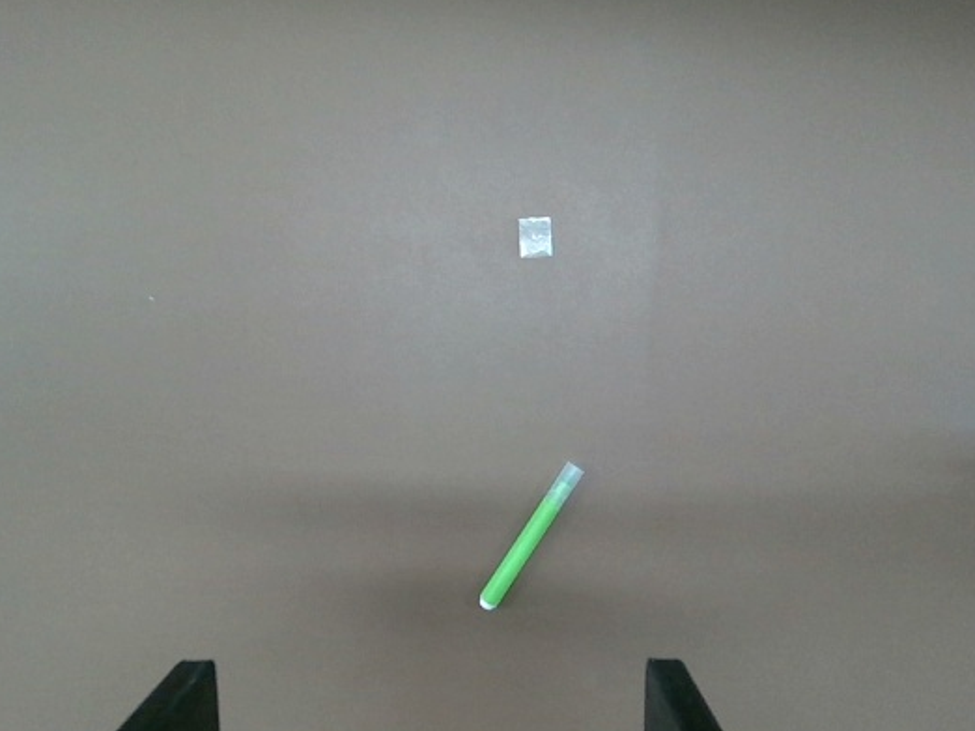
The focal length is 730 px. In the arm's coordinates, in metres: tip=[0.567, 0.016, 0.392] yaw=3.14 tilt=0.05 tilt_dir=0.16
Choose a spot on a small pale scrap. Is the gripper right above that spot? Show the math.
Small pale scrap: at (533, 229)
Where the gripper would land: (492, 431)
Error right in the picture ≈ 0.034 m
Error up in the picture ≈ 0.153 m
Picture right, in the arm's axes = (cos(yaw), sin(yaw)) = (cos(3.14), sin(3.14)) = (-1.000, 0.002)
Picture up, in the arm's axes = (-sin(yaw), cos(yaw)) = (-0.002, -1.000)
Move = error right × picture right + error up × picture up = 0.034 × (-1.000, 0.002) + 0.153 × (-0.002, -1.000) = (-0.034, -0.153) m
Target = tip + move = (0.567, 0.016) + (-0.034, -0.153) = (0.533, -0.137) m
Length of the move = √((-0.034)² + (-0.153)²) = 0.157 m
Lined up (within 0.02 m)? 0.157 ≥ 0.02, so no
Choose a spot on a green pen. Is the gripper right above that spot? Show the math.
Green pen: at (529, 541)
Where the gripper would land: (492, 431)
Error right in the picture ≈ 0.028 m
Error up in the picture ≈ -0.084 m
Picture right, in the arm's axes = (cos(yaw), sin(yaw)) = (cos(3.14), sin(3.14)) = (-1.000, 0.002)
Picture up, in the arm's axes = (-sin(yaw), cos(yaw)) = (-0.002, -1.000)
Move = error right × picture right + error up × picture up = 0.028 × (-1.000, 0.002) + (-0.084) × (-0.002, -1.000) = (-0.028, 0.084) m
Target = tip + move = (0.567, 0.016) + (-0.028, 0.084) = (0.539, 0.100) m
Length of the move = √((-0.028)² + 0.084²) = 0.089 m
Lined up (within 0.02 m)? 0.089 ≥ 0.02, so no
